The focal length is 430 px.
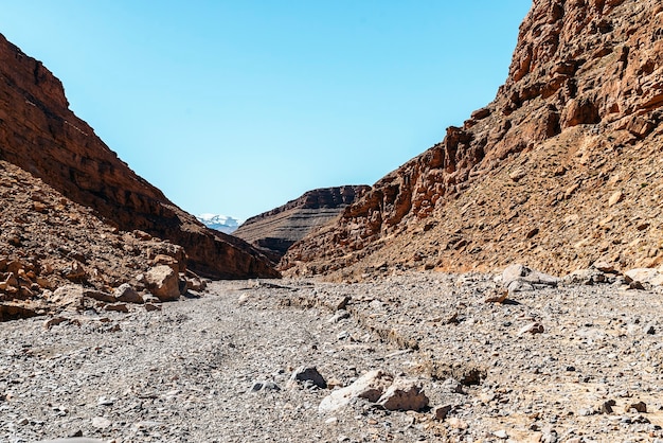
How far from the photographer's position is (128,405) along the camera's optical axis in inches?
322

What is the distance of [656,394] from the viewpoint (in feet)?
22.2

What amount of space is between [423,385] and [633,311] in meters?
7.28

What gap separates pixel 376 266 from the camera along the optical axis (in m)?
46.5

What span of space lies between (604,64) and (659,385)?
3977cm

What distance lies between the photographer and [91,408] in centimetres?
812

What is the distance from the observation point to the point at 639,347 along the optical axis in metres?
8.92

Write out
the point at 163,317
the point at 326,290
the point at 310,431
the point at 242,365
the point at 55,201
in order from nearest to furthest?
the point at 310,431 → the point at 242,365 → the point at 163,317 → the point at 326,290 → the point at 55,201

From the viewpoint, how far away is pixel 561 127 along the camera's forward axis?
37.5m

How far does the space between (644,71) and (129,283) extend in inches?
1495

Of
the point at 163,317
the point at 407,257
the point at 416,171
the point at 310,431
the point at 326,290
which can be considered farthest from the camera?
the point at 416,171

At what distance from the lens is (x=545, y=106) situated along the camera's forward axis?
133 ft

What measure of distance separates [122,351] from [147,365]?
261 cm

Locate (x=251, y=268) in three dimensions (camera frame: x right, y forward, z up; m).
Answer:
(-14.47, 77.12, -8.53)

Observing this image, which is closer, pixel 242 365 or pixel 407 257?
pixel 242 365

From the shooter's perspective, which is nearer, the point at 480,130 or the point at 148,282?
the point at 148,282

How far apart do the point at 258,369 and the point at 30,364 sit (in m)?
6.29

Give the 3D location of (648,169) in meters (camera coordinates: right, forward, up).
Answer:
(17.64, 23.70, 2.92)

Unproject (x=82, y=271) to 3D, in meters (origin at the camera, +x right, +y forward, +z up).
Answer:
(-14.20, 24.27, -2.86)

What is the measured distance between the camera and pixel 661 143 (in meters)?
24.9

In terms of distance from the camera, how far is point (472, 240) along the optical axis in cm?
3525

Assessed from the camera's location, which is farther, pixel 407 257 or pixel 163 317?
pixel 407 257

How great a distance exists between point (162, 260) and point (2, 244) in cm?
1382
